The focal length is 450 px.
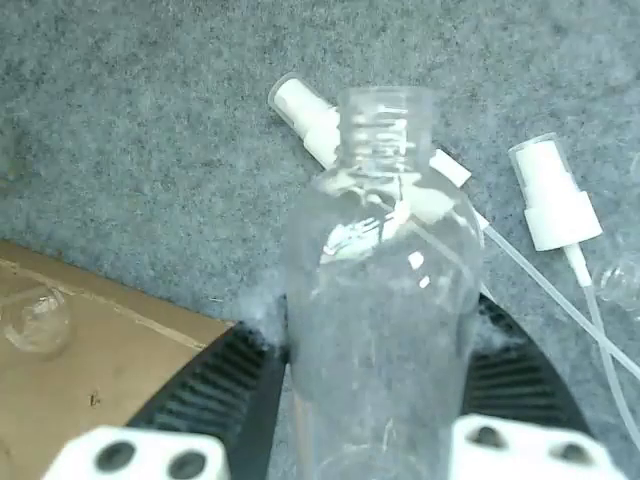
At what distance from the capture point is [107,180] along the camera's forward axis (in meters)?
0.21

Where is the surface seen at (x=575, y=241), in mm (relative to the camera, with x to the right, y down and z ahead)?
(90, 1, 160)

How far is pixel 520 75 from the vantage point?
180 millimetres

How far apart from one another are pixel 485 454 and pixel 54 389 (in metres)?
0.22

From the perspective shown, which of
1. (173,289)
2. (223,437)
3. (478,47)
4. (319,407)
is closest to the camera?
(223,437)

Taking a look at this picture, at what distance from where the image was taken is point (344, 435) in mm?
100

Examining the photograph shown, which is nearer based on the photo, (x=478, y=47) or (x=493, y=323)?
(x=493, y=323)

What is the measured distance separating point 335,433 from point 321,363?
0.02 metres

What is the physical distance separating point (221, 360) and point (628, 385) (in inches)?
6.56

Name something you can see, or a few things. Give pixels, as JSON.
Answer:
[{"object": "clear bottle", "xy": [375, 290]}]

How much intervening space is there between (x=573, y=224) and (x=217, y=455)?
0.14 meters

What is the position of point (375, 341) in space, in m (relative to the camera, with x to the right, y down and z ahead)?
(0.012, 0.021, 0.095)

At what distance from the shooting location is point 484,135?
184mm

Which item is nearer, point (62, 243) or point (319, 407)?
point (319, 407)

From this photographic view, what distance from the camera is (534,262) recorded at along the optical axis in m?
0.18

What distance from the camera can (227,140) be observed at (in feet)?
0.67

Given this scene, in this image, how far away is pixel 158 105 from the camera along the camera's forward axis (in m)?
0.21

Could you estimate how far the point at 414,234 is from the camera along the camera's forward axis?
9.0 centimetres
